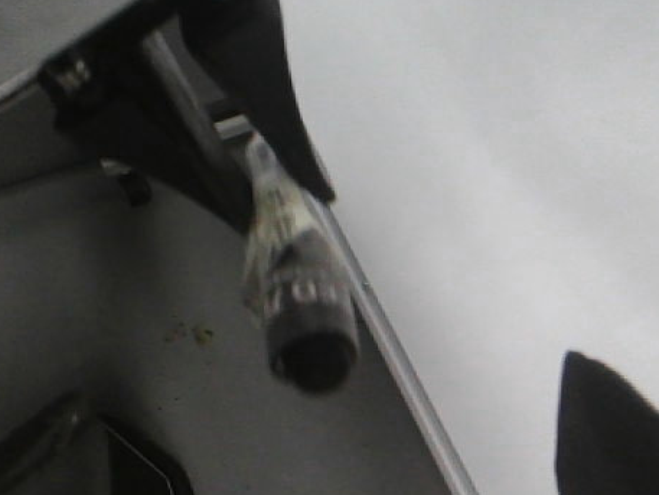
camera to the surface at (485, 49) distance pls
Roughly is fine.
It's about 15 in away.
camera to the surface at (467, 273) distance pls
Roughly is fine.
It's about 16 in away.
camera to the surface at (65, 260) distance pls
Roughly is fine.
It's about 47 in away.
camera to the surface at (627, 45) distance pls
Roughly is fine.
It's about 13 in away.
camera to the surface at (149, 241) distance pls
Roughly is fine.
It's about 48 in away.
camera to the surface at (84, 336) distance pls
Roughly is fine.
It's about 44 in away.
